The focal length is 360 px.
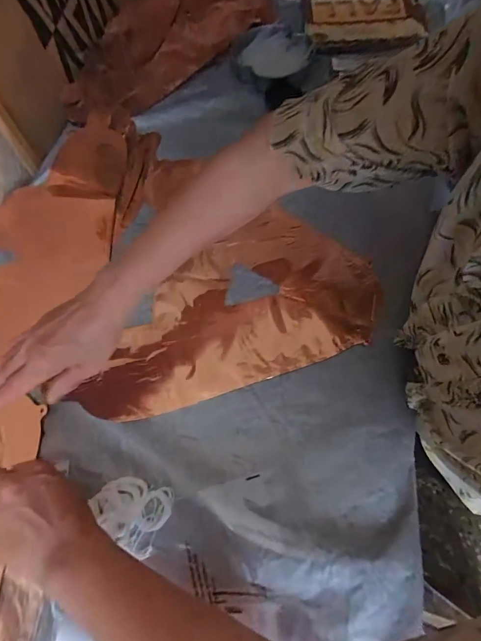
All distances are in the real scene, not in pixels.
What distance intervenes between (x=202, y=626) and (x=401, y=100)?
40.2cm

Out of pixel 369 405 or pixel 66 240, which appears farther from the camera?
pixel 66 240

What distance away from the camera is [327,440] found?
1.313 ft

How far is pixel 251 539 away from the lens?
0.37 metres

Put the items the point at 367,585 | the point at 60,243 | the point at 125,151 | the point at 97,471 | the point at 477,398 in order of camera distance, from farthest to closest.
the point at 125,151 > the point at 60,243 > the point at 97,471 > the point at 367,585 > the point at 477,398

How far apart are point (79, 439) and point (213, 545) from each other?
0.626 feet

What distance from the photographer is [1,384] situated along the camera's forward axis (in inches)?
14.22

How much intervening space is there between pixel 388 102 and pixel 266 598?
1.480 feet

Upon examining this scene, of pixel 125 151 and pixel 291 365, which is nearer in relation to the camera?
pixel 291 365

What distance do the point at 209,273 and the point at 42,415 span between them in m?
0.27

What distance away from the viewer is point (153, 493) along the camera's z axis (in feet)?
1.28

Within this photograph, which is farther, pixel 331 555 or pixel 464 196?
pixel 331 555

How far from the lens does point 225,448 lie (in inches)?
15.99

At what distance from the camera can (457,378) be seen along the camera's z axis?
1.027ft

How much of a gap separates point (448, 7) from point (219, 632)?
3.567ft

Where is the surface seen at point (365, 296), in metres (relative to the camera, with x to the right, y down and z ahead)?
(0.161, -0.031, 0.463)

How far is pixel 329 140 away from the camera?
0.30 metres

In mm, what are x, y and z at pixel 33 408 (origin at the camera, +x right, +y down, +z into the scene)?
(-246, 105, 435)

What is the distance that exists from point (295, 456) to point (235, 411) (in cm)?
8.4

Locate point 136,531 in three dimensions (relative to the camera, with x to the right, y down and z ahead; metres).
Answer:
(-0.106, 0.217, 0.373)

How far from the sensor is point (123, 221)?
53.9cm

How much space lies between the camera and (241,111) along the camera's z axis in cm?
62.2

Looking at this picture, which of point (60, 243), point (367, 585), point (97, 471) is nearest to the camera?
point (367, 585)
